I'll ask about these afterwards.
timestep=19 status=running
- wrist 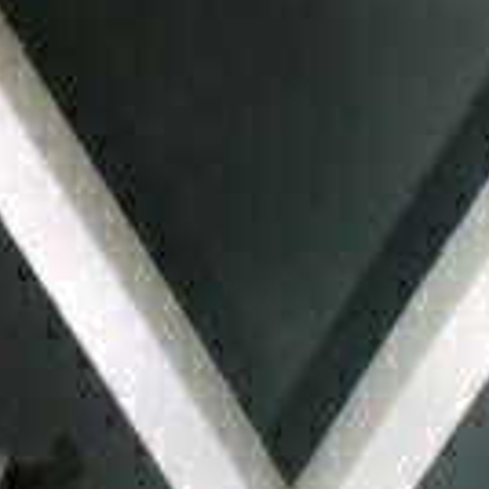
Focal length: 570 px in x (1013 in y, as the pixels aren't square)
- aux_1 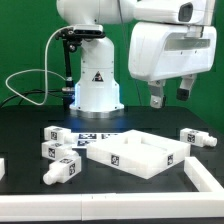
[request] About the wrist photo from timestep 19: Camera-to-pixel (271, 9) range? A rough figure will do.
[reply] 22 centimetres
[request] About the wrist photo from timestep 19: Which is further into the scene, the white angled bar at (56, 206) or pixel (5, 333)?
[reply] pixel (5, 333)
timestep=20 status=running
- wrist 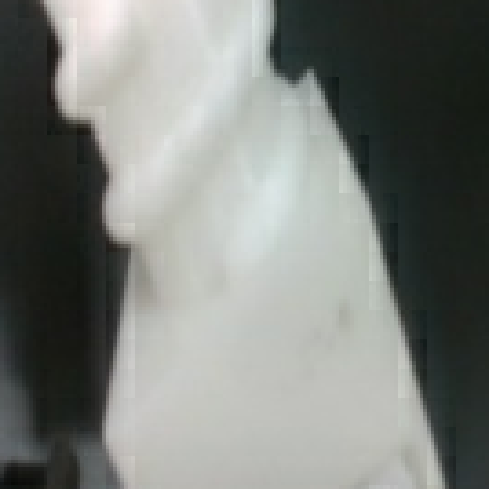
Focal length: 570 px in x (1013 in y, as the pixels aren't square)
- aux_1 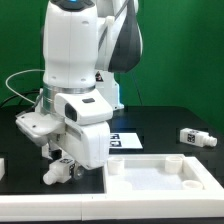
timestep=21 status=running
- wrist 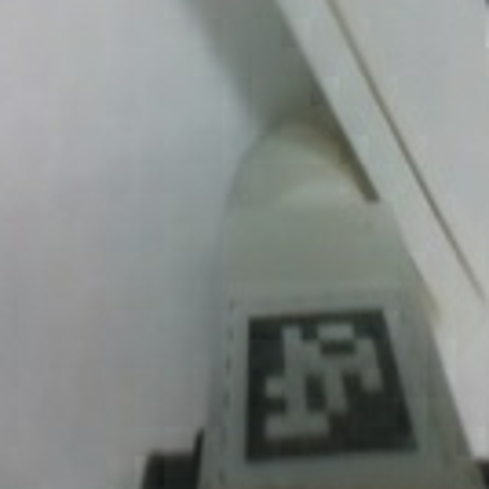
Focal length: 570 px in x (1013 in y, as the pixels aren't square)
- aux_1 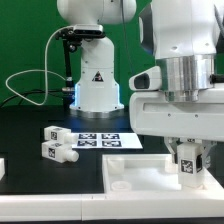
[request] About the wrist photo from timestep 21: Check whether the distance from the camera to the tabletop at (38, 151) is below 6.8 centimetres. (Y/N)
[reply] N
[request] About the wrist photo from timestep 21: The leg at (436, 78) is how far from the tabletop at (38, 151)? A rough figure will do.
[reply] 8 centimetres
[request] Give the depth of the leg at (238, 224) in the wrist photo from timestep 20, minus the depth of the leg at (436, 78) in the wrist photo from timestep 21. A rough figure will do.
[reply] -4 centimetres
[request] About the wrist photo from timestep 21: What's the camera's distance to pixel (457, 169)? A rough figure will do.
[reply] 11 centimetres
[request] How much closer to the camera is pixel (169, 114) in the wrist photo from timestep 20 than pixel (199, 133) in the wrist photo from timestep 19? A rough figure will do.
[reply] 17 centimetres
